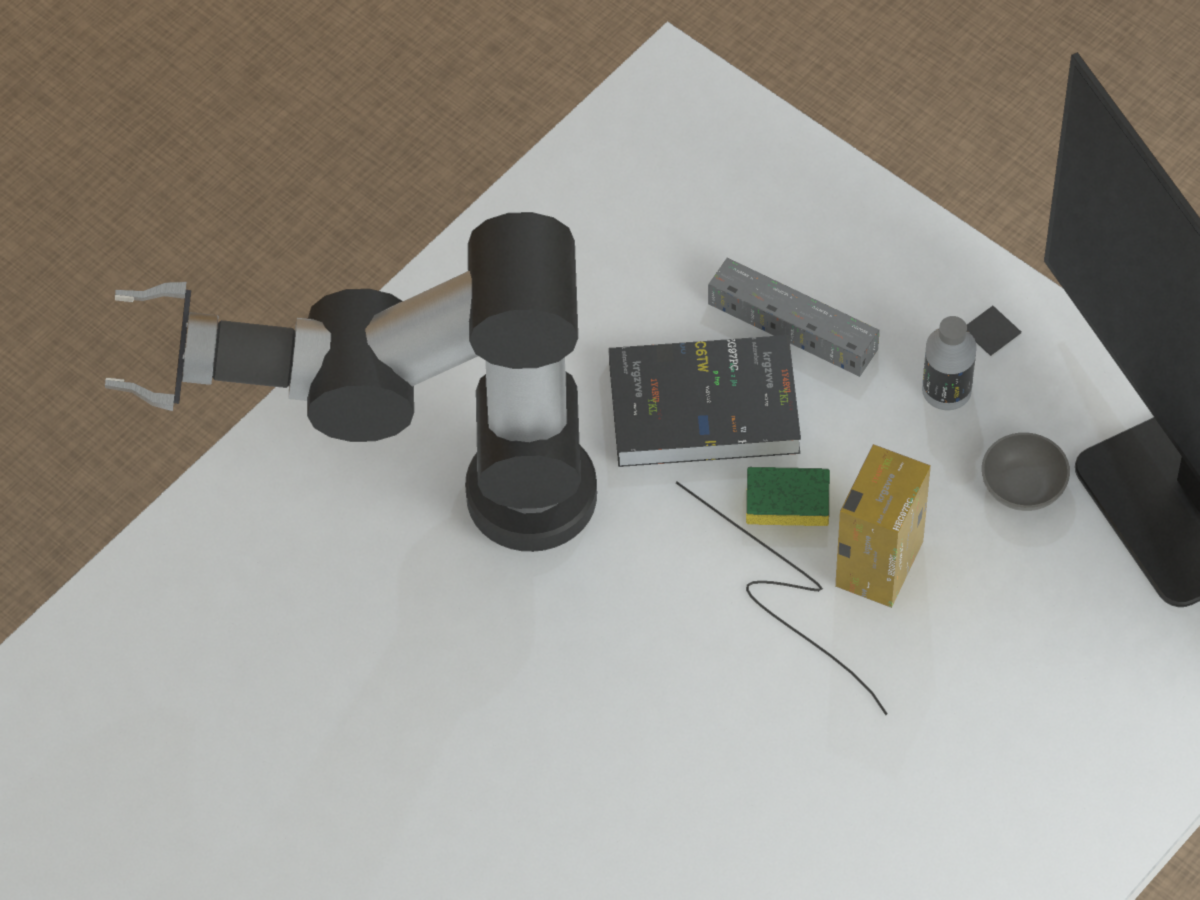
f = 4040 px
| the spot at (662,362) camera range | 4.48 meters. |
| the book @ (704,401) camera range | 4.45 meters. |
| the tile @ (992,330) camera range | 4.53 meters. |
